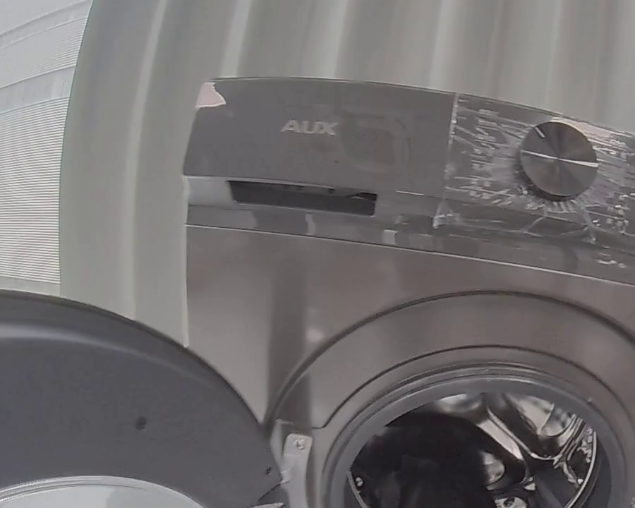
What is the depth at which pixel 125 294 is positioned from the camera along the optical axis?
84.4cm

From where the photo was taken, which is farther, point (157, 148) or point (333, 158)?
point (157, 148)

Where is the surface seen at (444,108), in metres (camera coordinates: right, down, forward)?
(0.087, -0.112, 0.259)

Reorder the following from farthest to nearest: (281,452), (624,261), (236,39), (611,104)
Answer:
(236,39) → (611,104) → (281,452) → (624,261)

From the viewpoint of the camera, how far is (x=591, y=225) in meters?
0.217

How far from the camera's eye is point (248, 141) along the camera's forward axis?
295mm

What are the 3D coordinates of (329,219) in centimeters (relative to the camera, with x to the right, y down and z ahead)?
(0.9, -2.6, 28.5)

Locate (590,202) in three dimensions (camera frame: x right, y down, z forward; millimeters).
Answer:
(193, -47, 220)

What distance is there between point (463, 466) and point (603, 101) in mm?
794

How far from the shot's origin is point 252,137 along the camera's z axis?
0.294 meters

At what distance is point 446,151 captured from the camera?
0.832ft

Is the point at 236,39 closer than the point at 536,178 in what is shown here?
No

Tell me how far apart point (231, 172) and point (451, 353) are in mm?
226

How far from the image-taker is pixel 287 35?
71.2cm

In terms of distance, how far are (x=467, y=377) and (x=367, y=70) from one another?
618mm

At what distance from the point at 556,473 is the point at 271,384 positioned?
21.91 inches

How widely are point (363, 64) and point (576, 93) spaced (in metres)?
0.423

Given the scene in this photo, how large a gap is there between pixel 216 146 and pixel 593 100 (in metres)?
0.712

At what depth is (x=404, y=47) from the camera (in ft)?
2.198

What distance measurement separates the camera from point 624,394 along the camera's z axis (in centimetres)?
22.8

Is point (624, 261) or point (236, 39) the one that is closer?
point (624, 261)

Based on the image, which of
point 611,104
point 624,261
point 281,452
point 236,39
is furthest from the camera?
point 236,39

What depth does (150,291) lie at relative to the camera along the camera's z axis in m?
0.826
